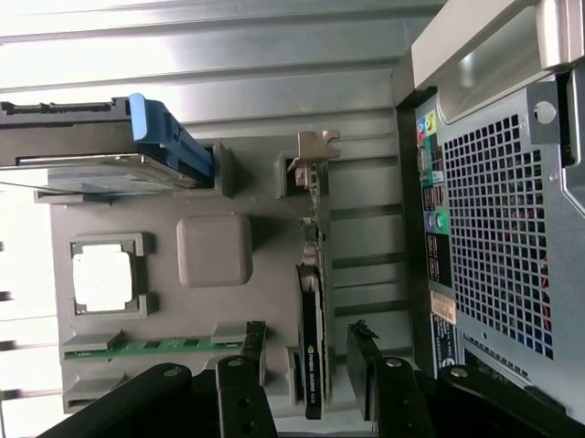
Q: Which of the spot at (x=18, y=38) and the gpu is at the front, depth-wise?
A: The gpu
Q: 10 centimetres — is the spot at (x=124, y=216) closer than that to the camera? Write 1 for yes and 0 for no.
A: 0
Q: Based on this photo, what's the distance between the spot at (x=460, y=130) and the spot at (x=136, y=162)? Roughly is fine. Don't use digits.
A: Eighteen centimetres
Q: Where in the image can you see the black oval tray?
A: Can't see any black oval tray
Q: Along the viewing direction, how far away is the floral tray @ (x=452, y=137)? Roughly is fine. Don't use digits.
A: Not found
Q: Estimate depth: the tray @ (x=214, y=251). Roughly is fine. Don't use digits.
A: Fourteen centimetres
